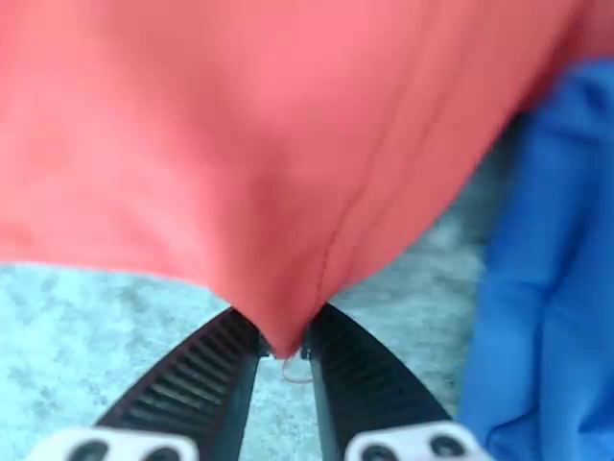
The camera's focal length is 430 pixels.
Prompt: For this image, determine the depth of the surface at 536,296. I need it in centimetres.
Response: It's about 9.9 cm away.

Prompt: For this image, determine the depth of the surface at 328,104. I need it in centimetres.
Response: It's about 8.5 cm away.

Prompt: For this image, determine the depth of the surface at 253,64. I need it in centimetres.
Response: It's about 8.4 cm away.

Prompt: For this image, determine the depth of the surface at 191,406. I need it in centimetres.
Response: It's about 8.5 cm away.

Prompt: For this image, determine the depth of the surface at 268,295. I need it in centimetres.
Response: It's about 11.2 cm away.

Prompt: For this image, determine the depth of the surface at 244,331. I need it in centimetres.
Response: It's about 11.1 cm away.

